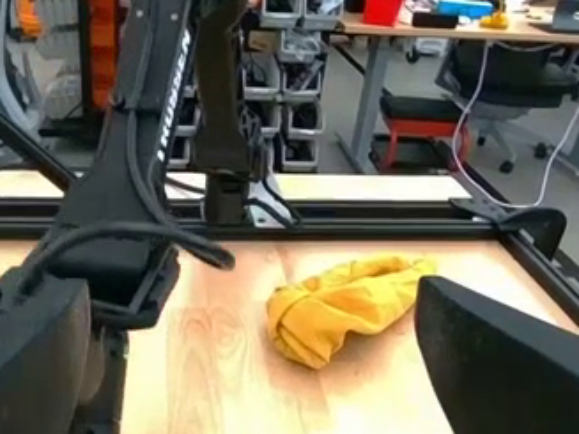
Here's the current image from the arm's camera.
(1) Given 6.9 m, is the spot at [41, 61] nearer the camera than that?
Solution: Yes.
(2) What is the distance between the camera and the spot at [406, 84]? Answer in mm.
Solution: 3573 mm.
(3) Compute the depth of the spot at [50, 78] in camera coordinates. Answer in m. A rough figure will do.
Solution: 2.62 m.
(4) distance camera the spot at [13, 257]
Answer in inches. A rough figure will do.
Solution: 25 in.
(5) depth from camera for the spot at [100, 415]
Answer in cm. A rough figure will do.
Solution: 30 cm.
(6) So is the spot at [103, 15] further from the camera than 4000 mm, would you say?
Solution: No.
